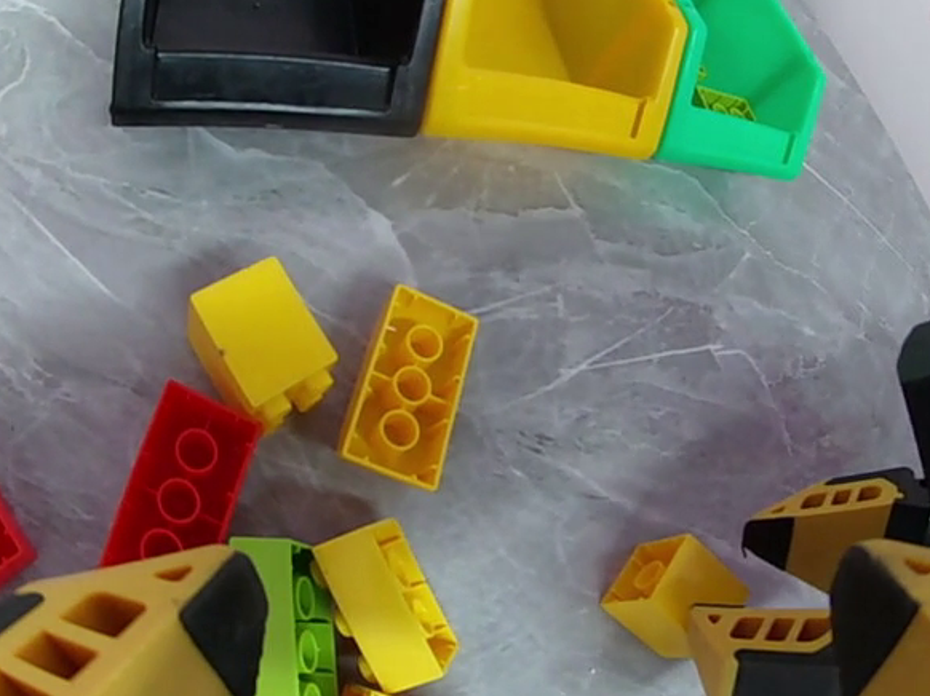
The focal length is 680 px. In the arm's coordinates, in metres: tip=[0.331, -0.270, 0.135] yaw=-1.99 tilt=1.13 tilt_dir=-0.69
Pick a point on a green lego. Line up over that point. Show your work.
Green lego: at (304, 632)
Going straight down, the gripper lands at: (383, 608)
Offset right in the image ≈ -0.020 m
Offset up in the image ≈ -0.010 m
Image right, in the arm's axes = (cos(yaw), sin(yaw)) = (cos(-1.99), sin(-1.99)) = (-0.407, -0.913)
Image up, in the arm's axes = (-sin(yaw), cos(yaw)) = (0.913, -0.407)
Move = offset right * image right + offset up * image up = -0.020 * (-0.407, -0.913) + (-0.010) * (0.913, -0.407) = (-0.001, 0.022) m
New position = tip + move = (0.331, -0.270) + (-0.001, 0.022) = (0.330, -0.248) m
Distance to move = sqrt((-0.001)^2 + 0.022^2) = 0.022 m
Lined up to begin with (within 0.02 m)? 0.022 >= 0.02, so no
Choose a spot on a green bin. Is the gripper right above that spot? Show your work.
Green bin: at (739, 50)
Going straight down, the gripper lands at: (383, 608)
Offset right in the image ≈ 0.187 m
Offset up in the image ≈ 0.331 m
Image right, in the arm's axes = (cos(yaw), sin(yaw)) = (cos(-1.99), sin(-1.99)) = (-0.407, -0.913)
Image up, in the arm's axes = (-sin(yaw), cos(yaw)) = (0.913, -0.407)
Move = offset right * image right + offset up * image up = 0.187 * (-0.407, -0.913) + 0.331 * (0.913, -0.407) = (0.226, -0.305) m
New position = tip + move = (0.331, -0.270) + (0.226, -0.305) = (0.557, -0.575) m
Distance to move = sqrt(0.226^2 + (-0.305)^2) = 0.380 m
Lined up (within 0.02 m)? 0.380 >= 0.02, so no
